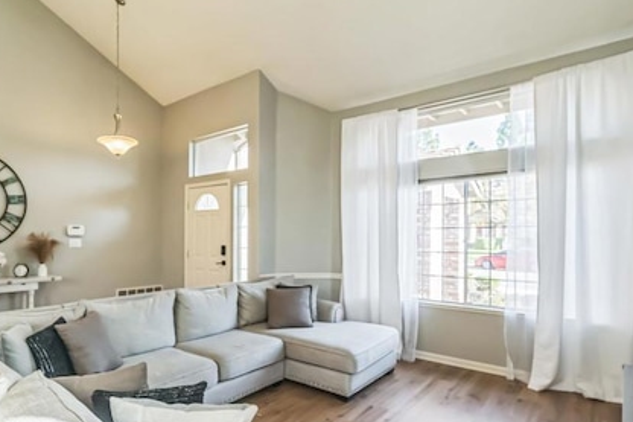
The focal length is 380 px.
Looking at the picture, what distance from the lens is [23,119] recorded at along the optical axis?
14.1 ft

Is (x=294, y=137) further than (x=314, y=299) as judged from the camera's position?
Yes

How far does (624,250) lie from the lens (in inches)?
121

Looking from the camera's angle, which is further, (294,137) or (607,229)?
(294,137)

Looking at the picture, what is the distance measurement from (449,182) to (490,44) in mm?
1274

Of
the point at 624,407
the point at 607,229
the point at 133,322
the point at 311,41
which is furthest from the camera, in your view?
the point at 311,41

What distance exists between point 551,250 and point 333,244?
2355mm

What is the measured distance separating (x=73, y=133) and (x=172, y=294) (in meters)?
3.12

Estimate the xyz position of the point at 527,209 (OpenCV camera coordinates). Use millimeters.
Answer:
(1835, 5, 3466)

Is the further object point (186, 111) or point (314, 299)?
point (186, 111)

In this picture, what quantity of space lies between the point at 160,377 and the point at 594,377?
333 centimetres

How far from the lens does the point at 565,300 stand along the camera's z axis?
3259mm

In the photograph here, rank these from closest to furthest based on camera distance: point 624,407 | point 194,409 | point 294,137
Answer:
point 194,409
point 624,407
point 294,137

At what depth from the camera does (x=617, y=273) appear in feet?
10.2

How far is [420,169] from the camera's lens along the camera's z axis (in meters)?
4.18

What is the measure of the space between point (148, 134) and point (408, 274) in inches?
162

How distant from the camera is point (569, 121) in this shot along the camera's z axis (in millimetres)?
3322

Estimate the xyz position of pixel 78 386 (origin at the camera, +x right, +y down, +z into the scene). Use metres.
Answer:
(-0.85, 0.62, 1.25)

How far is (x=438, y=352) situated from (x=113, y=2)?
5058 mm

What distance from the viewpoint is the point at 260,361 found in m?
2.87

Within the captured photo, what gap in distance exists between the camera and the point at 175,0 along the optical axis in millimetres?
3727

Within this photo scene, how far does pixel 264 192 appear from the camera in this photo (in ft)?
13.9

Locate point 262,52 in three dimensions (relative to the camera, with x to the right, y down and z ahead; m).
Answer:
(-0.59, -1.63, 4.02)
